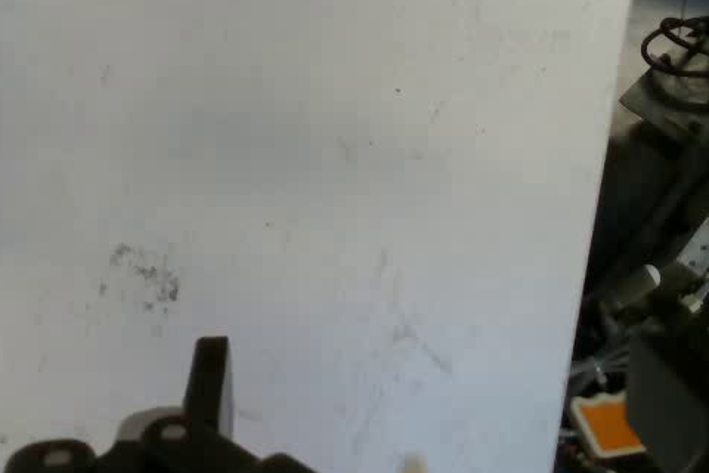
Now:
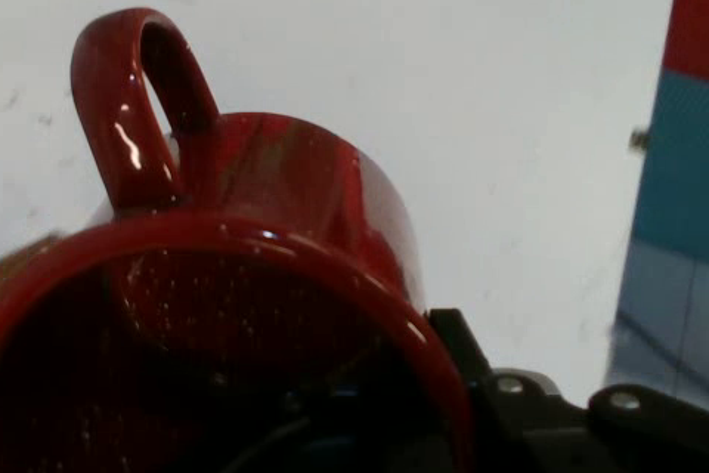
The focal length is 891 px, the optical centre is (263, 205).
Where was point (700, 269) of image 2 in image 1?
out of view
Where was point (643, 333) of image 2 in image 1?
out of view
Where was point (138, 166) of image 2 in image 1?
out of view
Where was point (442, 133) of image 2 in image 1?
out of view
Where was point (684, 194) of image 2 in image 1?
out of view
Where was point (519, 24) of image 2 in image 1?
out of view
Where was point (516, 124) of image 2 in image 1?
out of view
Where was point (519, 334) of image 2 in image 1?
out of view
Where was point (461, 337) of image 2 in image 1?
on the gripper
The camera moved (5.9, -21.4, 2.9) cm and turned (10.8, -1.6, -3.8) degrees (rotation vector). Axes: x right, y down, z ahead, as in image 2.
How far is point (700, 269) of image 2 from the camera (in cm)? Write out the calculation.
Same point in image 1: out of view, so can't triangulate
Depth ≈ 108.2 cm
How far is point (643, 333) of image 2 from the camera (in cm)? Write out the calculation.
Same point in image 1: out of view, so can't triangulate
Depth ≈ 105.3 cm
